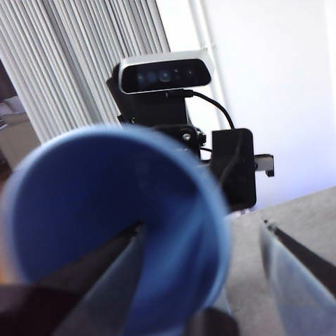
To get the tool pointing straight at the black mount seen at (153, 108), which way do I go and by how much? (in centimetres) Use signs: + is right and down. (-4.4, -2.4)
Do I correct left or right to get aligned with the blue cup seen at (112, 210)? left
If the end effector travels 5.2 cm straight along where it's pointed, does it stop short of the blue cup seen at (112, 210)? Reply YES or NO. NO
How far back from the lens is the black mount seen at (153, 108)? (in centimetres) 25.9
